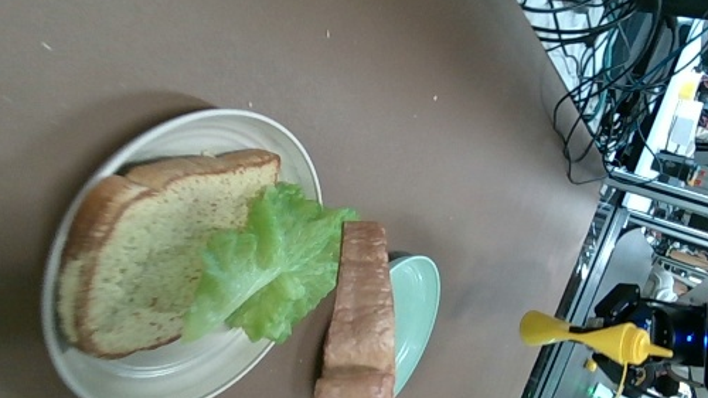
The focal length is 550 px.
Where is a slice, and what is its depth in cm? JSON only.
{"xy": [143, 227], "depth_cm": 27.0}
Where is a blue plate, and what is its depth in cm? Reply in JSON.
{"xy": [414, 274], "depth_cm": 60.2}
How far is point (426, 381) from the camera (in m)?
0.812
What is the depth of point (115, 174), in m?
0.263
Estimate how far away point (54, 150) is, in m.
0.261
